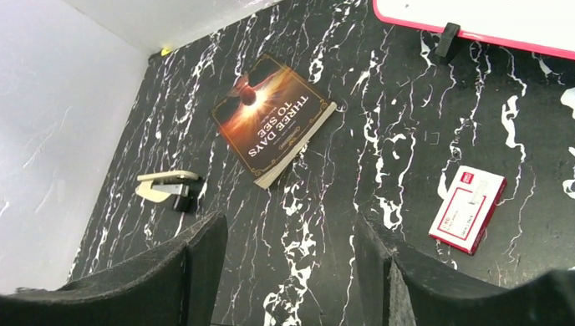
Q1. please estimate depth for pixel (x=248, y=287)
Use cm. Return JSON.
A1. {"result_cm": 43.7}

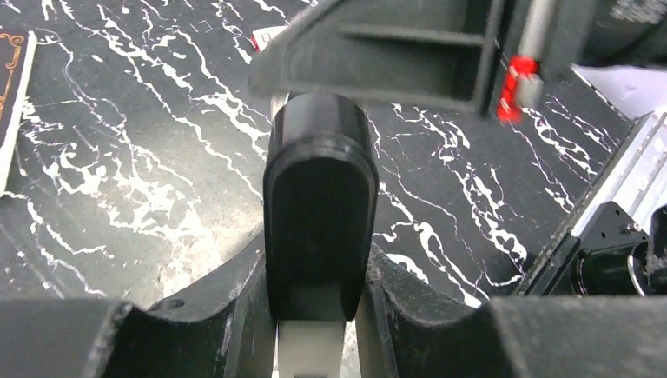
Q2. please estimate depth for pixel (x=62, y=134)
Use cm. Return JSON.
A2. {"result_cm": 29.2}

